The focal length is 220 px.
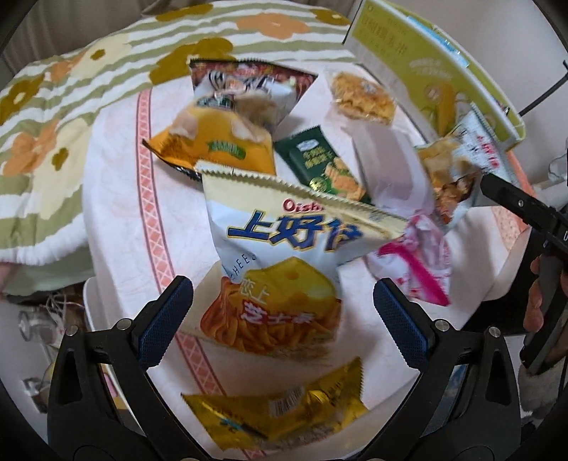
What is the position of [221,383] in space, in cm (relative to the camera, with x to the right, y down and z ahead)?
(-4.6, 12.3, 12.2)

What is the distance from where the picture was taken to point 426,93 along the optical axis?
205 millimetres

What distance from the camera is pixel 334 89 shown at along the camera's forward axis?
22.7cm

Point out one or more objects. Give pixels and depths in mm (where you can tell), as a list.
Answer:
- pale pink cloth (117, 198): 151 mm
- green-striped floral quilt (53, 117)

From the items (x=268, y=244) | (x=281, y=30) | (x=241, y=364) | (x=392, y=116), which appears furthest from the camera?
(x=281, y=30)

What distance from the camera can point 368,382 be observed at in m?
0.139

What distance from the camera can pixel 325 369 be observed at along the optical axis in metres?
0.140

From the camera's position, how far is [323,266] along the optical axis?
102 millimetres

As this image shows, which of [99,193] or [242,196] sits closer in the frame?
[242,196]

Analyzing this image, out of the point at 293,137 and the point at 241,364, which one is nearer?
the point at 241,364

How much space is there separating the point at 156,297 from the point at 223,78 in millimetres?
171

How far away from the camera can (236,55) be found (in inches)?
20.05

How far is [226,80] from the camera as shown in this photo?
12.9 centimetres

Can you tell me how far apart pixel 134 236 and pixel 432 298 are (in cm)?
23.7

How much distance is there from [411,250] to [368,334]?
0.258 ft

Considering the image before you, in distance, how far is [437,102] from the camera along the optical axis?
19.5 cm

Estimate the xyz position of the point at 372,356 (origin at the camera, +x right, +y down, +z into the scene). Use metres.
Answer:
(0.076, 0.120, 0.148)

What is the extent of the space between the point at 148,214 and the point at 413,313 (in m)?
0.189
